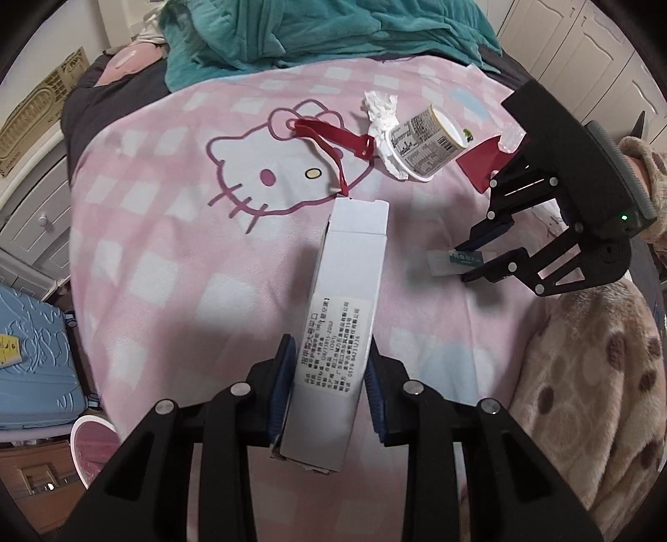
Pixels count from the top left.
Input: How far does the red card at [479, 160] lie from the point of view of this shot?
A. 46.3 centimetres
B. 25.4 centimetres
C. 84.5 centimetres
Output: B.
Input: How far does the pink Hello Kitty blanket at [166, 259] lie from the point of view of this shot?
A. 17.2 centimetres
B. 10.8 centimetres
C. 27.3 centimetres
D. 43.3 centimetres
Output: A.
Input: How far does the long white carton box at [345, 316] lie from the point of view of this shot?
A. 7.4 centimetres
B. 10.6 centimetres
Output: B.
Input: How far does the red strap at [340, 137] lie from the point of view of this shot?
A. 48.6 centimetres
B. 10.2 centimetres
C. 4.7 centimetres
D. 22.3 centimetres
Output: D.
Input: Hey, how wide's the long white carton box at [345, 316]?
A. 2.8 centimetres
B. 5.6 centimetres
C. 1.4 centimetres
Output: A.
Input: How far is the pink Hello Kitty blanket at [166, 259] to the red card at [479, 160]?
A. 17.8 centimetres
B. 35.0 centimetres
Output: B.
